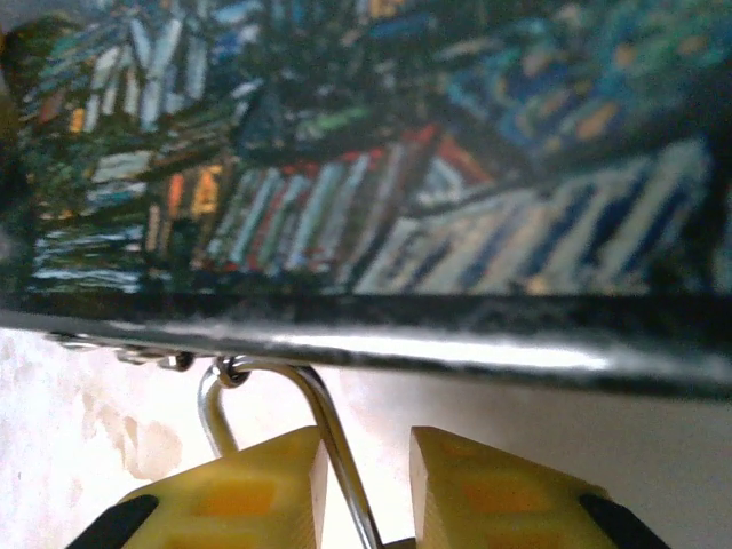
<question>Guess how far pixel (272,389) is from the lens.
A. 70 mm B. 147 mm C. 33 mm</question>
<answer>B</answer>
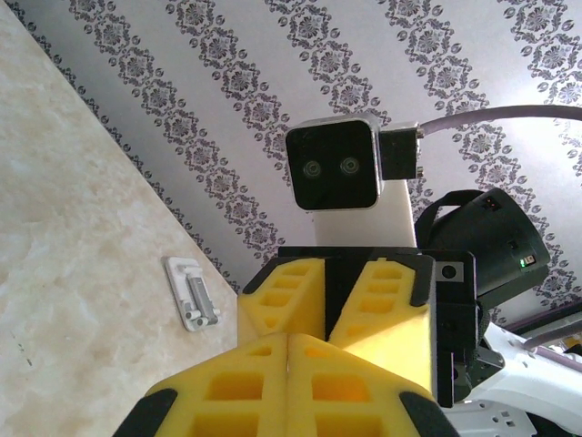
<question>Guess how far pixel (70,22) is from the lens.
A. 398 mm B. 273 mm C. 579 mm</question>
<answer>C</answer>
